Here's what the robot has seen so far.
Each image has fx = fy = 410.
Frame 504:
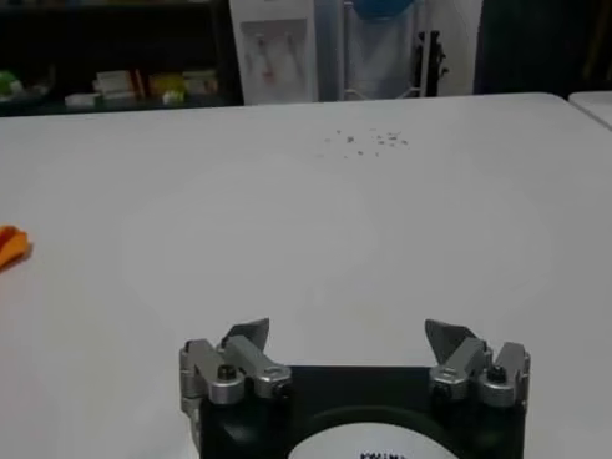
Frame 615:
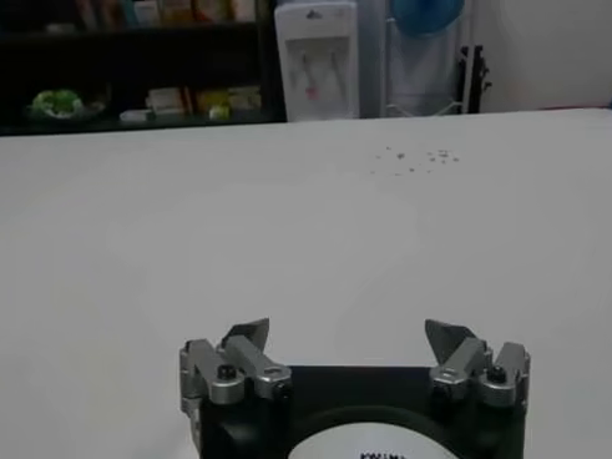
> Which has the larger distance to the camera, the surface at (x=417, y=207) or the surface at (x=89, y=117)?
surface at (x=89, y=117)
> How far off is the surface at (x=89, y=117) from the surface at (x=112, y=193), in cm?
166.8
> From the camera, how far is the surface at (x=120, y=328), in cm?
31.7
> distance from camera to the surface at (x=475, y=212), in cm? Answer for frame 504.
37.5
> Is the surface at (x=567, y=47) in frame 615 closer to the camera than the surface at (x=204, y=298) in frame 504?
no
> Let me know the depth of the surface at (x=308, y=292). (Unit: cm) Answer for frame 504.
30.6
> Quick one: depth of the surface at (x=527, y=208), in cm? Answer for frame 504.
37.4
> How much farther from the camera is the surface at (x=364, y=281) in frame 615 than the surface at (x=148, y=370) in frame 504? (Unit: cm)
7.1
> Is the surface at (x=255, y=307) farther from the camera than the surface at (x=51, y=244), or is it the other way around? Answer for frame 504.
surface at (x=51, y=244)
